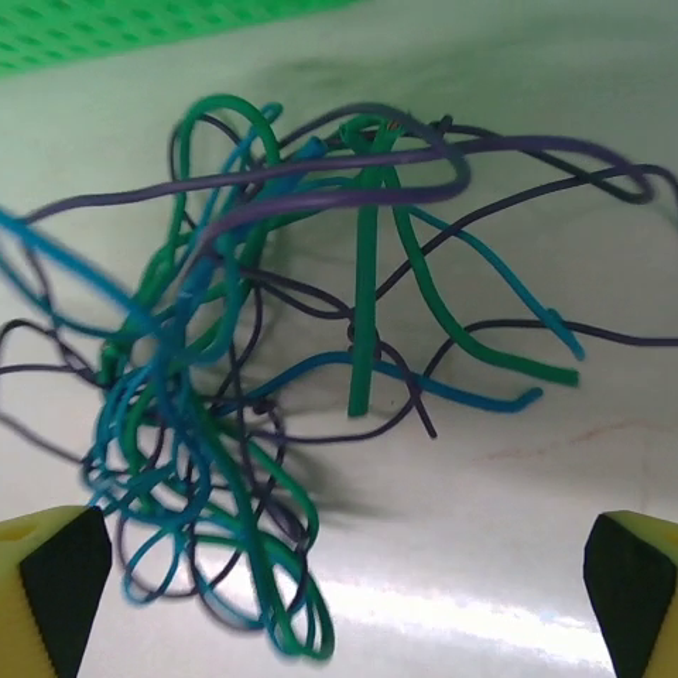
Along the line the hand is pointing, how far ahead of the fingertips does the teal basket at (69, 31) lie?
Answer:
approximately 8.6 centimetres
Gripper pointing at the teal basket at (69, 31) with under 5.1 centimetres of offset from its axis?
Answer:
no
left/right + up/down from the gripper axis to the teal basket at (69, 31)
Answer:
6.9 centimetres to the left and 7.9 centimetres up
